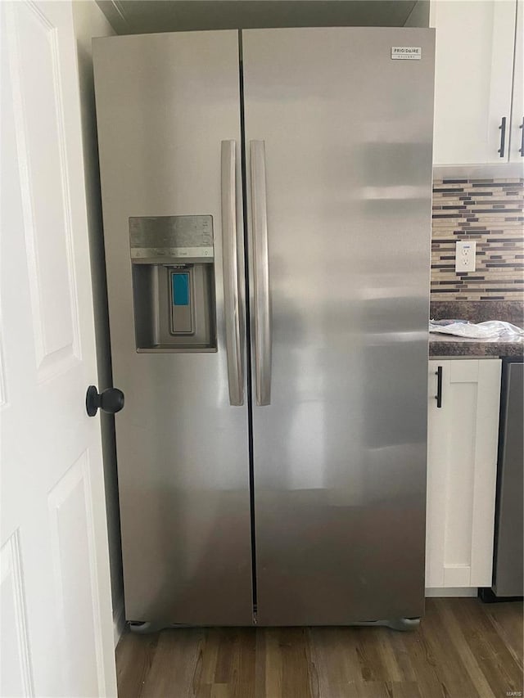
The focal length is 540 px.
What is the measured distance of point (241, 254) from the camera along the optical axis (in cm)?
157

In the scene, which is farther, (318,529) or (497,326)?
(497,326)

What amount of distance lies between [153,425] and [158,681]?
76 centimetres

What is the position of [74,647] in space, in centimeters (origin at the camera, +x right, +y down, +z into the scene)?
(-33, 53, 95)

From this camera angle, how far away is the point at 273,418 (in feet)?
5.47

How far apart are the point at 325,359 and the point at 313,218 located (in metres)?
0.42

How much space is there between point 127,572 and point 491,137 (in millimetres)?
1885

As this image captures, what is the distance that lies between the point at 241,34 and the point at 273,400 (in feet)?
3.48

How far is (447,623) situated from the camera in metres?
1.85

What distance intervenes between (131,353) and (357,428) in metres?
0.74

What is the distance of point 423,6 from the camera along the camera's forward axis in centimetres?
179

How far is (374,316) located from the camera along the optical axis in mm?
1628

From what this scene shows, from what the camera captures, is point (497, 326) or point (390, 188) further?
point (497, 326)

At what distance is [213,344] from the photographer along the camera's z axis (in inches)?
65.9

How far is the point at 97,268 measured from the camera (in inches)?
67.6

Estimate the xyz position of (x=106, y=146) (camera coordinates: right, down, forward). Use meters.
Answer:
(-0.45, -0.59, 1.58)

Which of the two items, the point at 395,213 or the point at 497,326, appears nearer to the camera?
the point at 395,213

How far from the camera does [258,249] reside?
1.55 meters

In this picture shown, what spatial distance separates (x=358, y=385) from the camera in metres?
1.66

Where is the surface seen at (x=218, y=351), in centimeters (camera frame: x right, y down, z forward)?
(-13, 1, 163)

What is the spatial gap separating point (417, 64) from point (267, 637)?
6.09 feet
